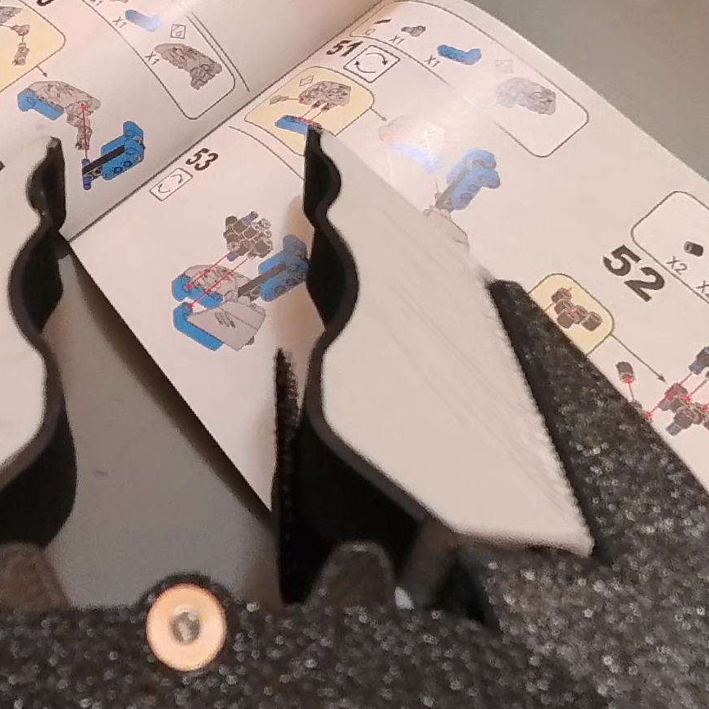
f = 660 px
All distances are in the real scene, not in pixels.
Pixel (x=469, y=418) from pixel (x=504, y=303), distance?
22 millimetres

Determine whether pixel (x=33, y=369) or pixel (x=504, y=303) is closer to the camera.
pixel (x=33, y=369)

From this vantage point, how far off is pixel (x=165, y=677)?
55 millimetres

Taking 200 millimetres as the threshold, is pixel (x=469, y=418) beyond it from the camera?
nope

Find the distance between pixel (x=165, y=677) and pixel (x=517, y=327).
59 millimetres

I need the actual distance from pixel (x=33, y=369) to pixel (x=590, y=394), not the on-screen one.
65 millimetres

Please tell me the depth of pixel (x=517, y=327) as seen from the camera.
93 millimetres

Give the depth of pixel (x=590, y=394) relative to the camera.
87 millimetres

